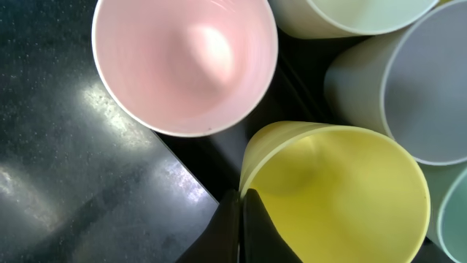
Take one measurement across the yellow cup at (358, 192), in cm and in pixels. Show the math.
Actual span ≈ 7.8 cm
Endpoints: (240, 192), (428, 192)
Apparent span = 428 − 240 = 188 px
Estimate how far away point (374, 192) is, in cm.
11.7
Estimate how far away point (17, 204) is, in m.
0.193
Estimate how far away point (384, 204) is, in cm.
11.1
